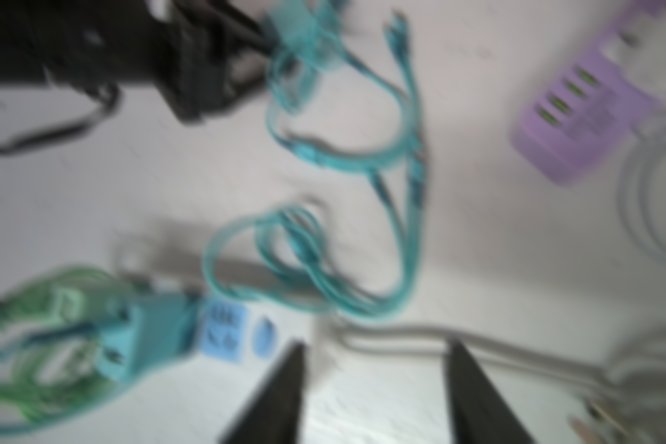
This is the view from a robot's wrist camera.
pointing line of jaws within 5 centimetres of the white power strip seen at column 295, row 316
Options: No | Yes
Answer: No
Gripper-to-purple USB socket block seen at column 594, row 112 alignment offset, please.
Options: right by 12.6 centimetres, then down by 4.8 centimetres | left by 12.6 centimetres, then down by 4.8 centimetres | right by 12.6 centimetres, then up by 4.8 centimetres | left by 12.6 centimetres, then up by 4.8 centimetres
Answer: right by 12.6 centimetres, then up by 4.8 centimetres
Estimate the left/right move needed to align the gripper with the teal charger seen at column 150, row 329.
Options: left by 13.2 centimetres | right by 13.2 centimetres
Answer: left by 13.2 centimetres
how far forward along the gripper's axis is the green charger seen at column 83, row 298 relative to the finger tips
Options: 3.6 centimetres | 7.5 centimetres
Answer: 7.5 centimetres
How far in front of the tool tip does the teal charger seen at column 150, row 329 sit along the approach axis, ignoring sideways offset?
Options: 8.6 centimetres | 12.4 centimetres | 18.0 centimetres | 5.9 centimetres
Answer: 5.9 centimetres
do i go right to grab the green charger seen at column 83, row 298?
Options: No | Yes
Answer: No
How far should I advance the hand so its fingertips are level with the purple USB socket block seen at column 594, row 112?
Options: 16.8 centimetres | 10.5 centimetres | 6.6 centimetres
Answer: 10.5 centimetres
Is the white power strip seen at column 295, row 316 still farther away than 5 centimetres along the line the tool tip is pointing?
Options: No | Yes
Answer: Yes
